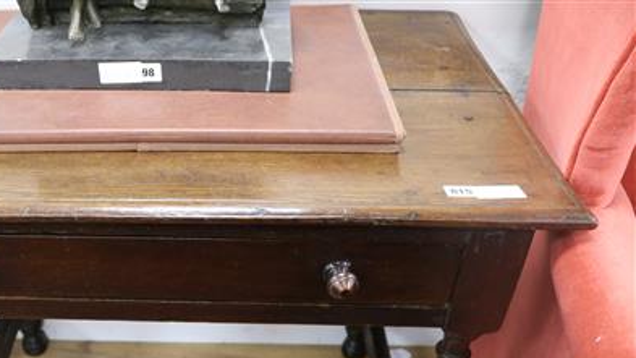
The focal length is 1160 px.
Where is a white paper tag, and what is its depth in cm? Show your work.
Position in the image: (487, 193)
Edges: (445, 191), (526, 195)
Apparent size = √((526 - 445)² + (195 - 191)²) = 81 px
Actual size ≈ 8.0 cm
Distance = focal length × actual size / apparent size = 1160 × 8.0 / 81 = 114.6 cm
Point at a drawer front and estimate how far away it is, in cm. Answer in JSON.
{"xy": [167, 269], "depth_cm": 121.5}
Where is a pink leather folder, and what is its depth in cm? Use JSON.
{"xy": [143, 117], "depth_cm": 121.7}
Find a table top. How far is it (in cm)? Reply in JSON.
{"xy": [216, 180], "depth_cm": 116.5}
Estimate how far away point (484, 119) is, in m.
1.258
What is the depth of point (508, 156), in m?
1.198
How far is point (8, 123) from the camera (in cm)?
121.5
